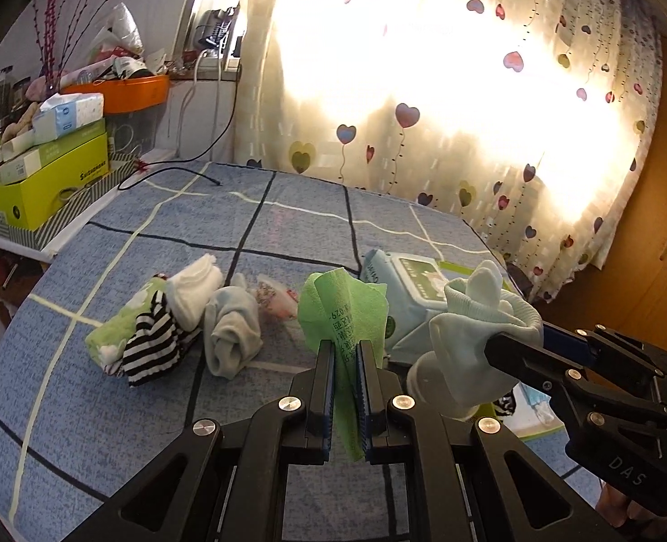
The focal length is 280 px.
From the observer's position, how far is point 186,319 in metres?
0.20

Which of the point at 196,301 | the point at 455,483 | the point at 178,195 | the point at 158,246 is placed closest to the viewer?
the point at 455,483

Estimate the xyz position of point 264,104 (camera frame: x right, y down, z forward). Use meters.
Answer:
(-0.156, -0.369, 0.524)

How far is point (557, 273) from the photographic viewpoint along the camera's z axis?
2.636 ft

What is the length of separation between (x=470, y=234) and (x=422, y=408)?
0.62 meters

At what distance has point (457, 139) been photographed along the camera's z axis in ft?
2.00

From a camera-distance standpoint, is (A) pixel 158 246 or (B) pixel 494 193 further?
(B) pixel 494 193

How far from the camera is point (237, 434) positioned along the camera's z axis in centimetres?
6.7

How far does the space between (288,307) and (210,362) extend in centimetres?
8.7

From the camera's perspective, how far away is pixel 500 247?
0.88 meters

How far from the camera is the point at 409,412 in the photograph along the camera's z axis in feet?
0.23

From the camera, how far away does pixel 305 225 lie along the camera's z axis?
0.44m

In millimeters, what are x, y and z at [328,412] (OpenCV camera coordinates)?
(-2, 42, 75)

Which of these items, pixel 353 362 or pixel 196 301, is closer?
pixel 353 362

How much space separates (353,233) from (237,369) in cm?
30.5

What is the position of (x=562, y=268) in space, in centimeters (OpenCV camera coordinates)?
(85.9, -1.7, 78.1)

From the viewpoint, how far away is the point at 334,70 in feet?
1.66

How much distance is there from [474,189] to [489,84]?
1.035 ft

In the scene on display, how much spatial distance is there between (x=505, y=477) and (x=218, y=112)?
0.79 meters

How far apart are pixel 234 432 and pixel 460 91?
0.78 metres

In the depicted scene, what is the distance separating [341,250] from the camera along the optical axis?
0.41m

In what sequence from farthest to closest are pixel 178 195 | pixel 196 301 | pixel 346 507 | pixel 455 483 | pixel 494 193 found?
1. pixel 494 193
2. pixel 178 195
3. pixel 196 301
4. pixel 346 507
5. pixel 455 483
